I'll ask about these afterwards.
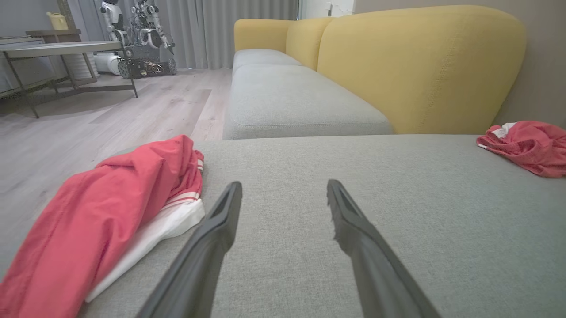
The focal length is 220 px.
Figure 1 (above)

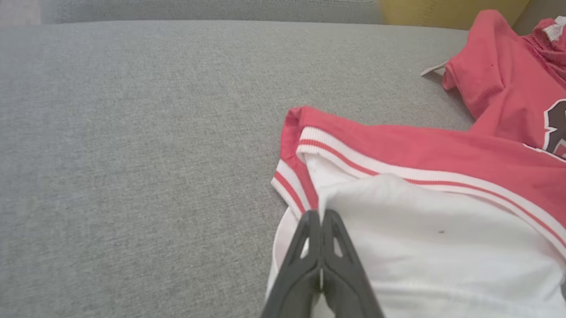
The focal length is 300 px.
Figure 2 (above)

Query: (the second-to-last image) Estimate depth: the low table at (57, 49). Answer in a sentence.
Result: The distance between the lens and the low table at (57, 49) is 134.1 cm.
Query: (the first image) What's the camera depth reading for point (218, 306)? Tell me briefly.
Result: The scene depth at point (218, 306) is 18.2 cm.
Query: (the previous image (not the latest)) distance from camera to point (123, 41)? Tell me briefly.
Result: The camera sees point (123, 41) at a depth of 269.6 cm.
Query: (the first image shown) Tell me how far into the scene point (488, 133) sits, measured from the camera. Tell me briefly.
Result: The camera is separated from point (488, 133) by 45.3 cm.
